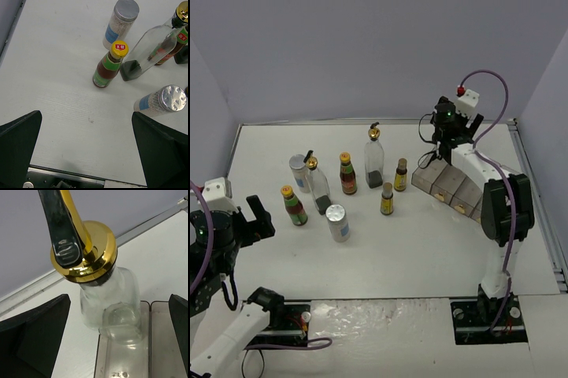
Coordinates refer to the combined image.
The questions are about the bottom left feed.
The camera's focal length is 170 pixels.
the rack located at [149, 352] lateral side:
right
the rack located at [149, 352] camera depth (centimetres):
29
